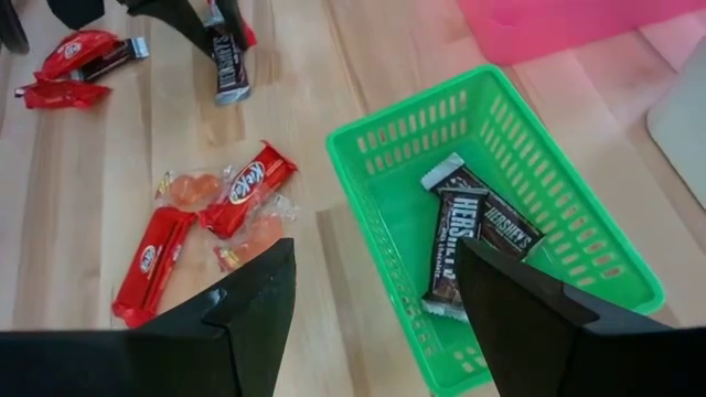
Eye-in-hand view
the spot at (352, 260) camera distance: 24.4 centimeters
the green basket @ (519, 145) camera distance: 21.3 centimeters
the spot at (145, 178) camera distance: 30.3 centimeters
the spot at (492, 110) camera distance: 22.6 centimeters
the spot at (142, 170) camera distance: 30.6 centimeters
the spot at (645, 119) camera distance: 24.2 centimeters
